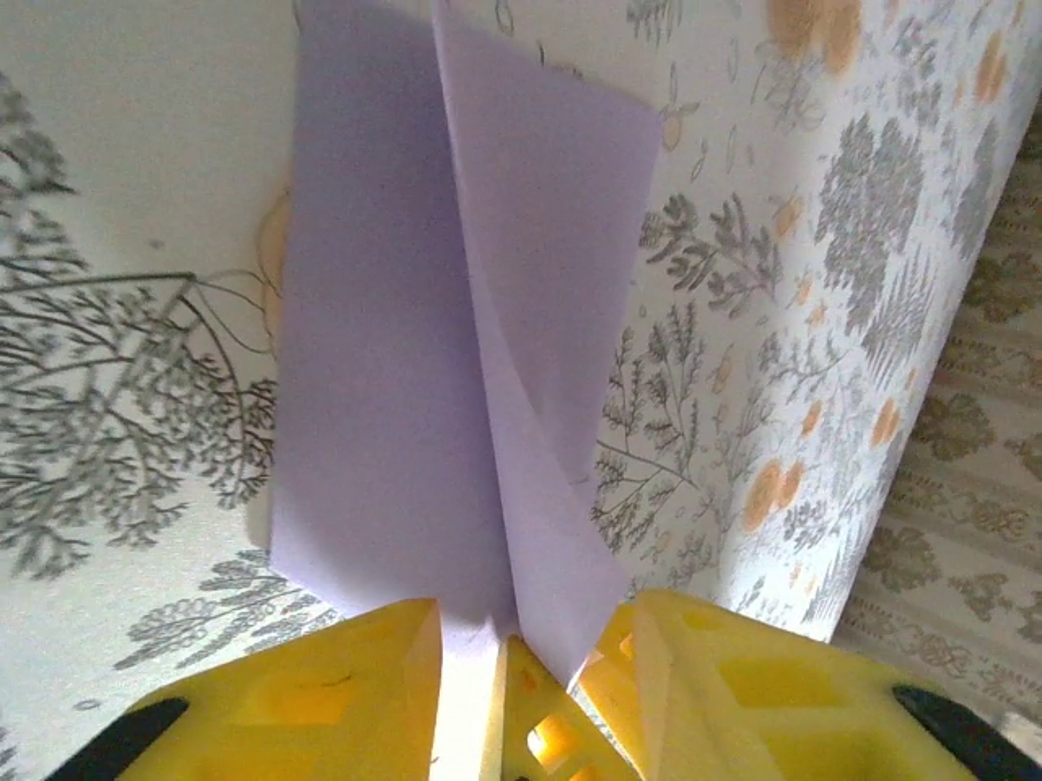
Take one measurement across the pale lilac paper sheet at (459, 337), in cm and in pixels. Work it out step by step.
Actual size ≈ 12.4 cm
Edge pixels: (440, 600), (482, 33)
Apparent size = √((482 − 440)² + (600 − 33)²) = 569 px
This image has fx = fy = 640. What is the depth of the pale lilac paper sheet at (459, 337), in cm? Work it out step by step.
Distance from the camera = focal length × actual size / apparent size = 640 × 12.4 / 569 = 13.9 cm
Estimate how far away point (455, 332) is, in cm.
13.3
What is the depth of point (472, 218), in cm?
12.7
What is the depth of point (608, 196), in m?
0.156
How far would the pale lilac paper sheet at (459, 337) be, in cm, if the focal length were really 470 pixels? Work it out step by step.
Distance from the camera = focal length × actual size / apparent size = 470 × 12.4 / 569 = 10.2 cm
